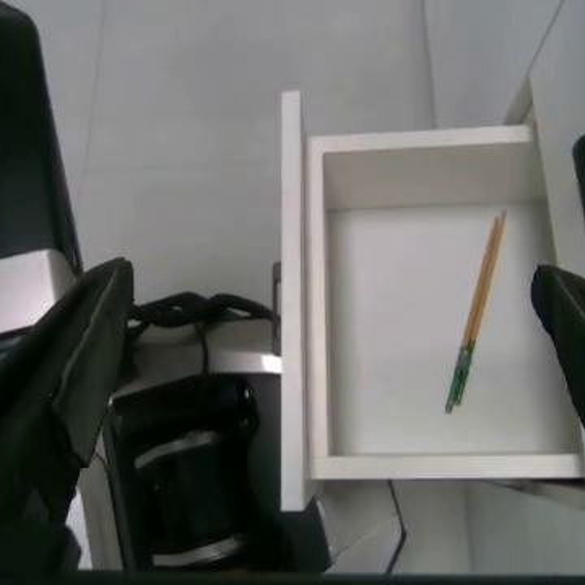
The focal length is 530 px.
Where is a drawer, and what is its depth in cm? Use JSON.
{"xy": [394, 197], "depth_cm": 60.6}
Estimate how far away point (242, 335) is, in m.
0.816
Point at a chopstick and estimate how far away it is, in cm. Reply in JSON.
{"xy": [488, 265], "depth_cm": 61.5}
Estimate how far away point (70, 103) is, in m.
1.285
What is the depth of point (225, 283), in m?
1.092
